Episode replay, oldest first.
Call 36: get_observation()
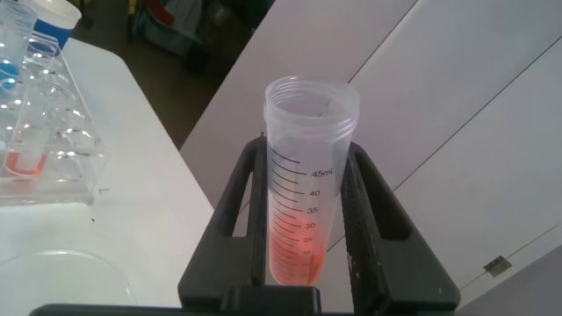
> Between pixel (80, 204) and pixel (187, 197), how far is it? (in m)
0.141 metres
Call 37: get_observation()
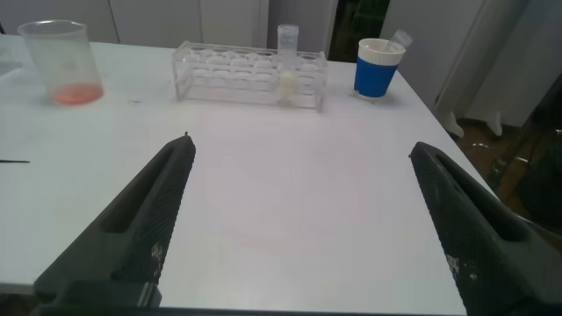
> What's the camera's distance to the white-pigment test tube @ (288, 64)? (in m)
0.438 metres
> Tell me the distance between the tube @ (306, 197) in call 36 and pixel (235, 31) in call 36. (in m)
3.466 metres
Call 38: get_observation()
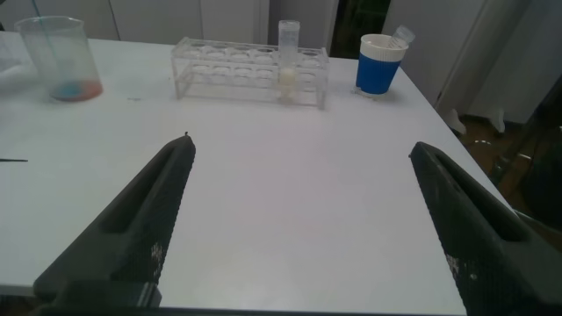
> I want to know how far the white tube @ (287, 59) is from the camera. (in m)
0.430 metres
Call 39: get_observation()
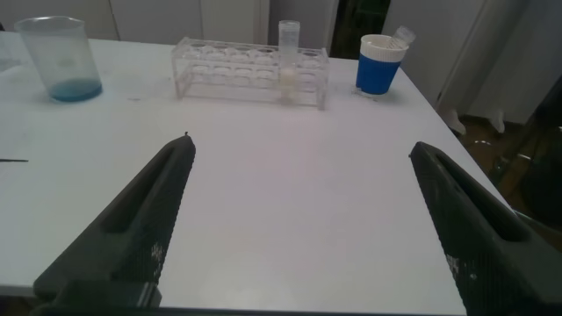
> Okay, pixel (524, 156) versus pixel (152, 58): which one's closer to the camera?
pixel (152, 58)
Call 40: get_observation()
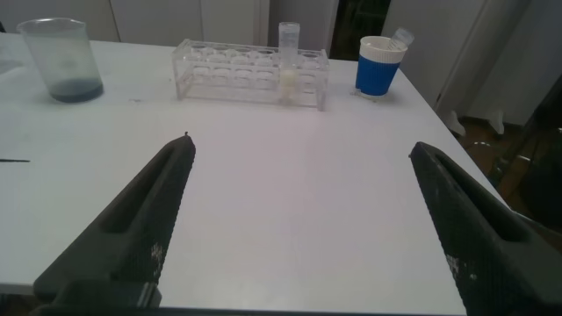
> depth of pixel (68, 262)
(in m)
0.065 metres
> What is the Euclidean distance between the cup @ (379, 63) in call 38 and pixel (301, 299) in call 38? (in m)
0.387 metres
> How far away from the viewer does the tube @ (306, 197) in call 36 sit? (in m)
0.114 metres
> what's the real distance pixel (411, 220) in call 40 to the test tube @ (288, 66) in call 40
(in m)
0.280 metres
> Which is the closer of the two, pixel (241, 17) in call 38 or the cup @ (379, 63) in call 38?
the cup @ (379, 63) in call 38
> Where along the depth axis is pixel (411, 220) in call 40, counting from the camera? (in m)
0.296 metres
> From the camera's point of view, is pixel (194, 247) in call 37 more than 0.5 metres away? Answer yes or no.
no
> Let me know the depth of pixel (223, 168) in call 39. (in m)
0.335 metres
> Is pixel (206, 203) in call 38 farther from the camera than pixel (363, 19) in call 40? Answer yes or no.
no
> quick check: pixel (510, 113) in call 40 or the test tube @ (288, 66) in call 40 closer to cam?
the test tube @ (288, 66) in call 40
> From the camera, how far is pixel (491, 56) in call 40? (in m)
1.543 metres
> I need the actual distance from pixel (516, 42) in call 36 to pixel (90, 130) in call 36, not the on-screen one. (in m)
1.091 metres
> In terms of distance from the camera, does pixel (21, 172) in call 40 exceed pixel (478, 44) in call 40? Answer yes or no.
no
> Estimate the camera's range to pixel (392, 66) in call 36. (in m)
0.995 metres
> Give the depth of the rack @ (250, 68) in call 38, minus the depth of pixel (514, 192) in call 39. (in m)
-0.910 metres
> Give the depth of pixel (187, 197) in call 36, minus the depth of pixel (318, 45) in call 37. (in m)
-0.766 metres
